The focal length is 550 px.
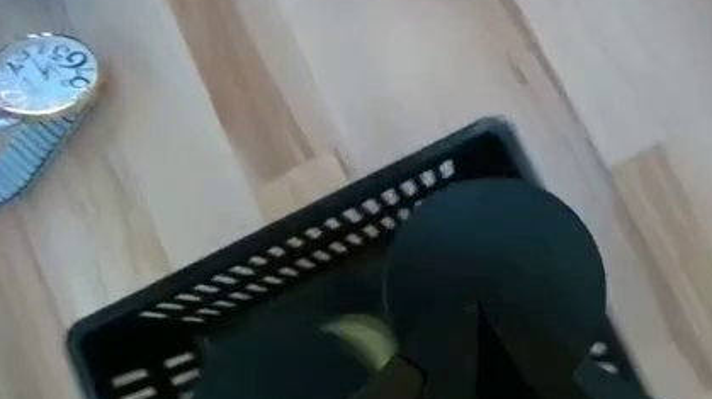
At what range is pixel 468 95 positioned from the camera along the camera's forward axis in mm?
219

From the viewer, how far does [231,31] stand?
0.245 meters

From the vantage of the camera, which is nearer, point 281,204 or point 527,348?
point 527,348

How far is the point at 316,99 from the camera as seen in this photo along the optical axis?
0.764ft

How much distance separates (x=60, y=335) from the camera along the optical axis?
0.805 ft

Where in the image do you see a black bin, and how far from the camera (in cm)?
(133, 350), 19.1 cm

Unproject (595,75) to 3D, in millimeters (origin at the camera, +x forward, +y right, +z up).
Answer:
(209, 94, 49)

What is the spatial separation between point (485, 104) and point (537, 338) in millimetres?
153

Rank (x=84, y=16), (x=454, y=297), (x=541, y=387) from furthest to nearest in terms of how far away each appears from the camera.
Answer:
(x=84, y=16) > (x=454, y=297) > (x=541, y=387)

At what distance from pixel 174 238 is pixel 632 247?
0.184 metres

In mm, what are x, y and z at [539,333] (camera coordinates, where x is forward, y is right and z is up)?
(80, 28, -20)

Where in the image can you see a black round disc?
(498, 274)

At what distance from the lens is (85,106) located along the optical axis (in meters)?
0.242

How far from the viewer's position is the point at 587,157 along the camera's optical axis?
206 millimetres

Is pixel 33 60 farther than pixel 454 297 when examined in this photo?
Yes

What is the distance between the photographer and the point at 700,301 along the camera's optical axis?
0.626 ft

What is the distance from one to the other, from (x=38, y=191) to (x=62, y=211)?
0.015m

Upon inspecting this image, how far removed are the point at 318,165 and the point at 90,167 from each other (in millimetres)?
100

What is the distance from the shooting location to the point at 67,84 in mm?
234
